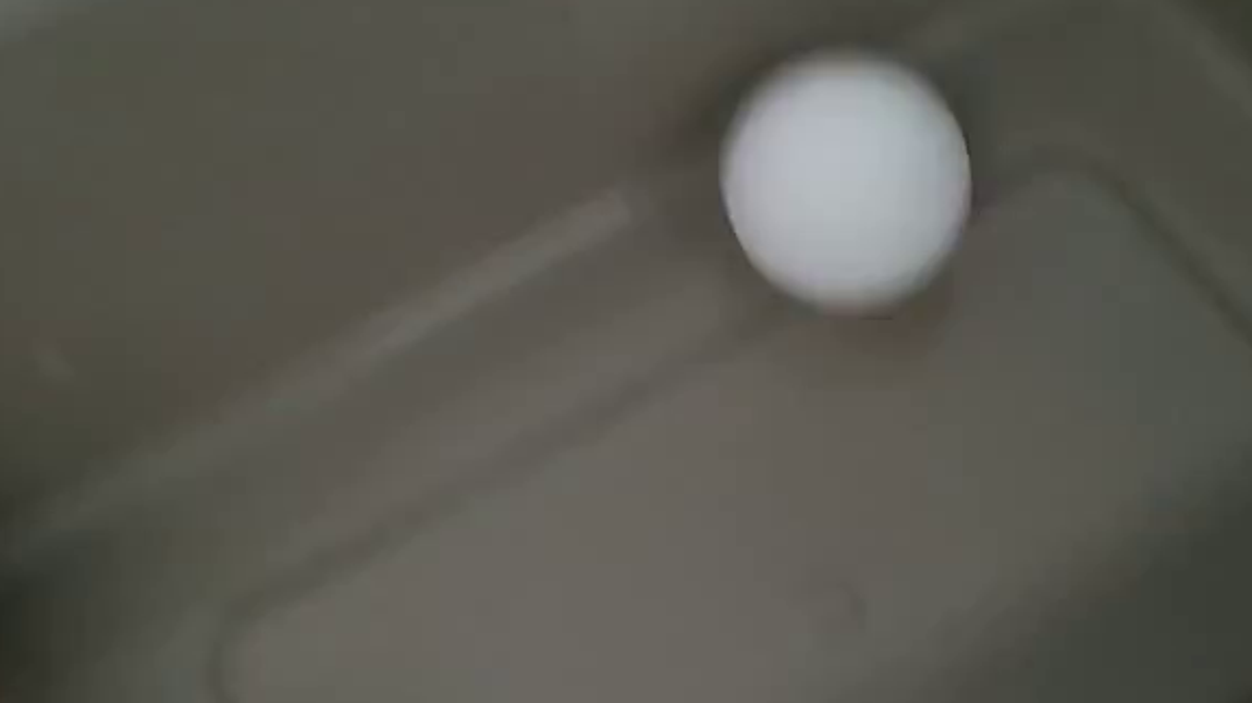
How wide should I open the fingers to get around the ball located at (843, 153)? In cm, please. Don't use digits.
Four centimetres.
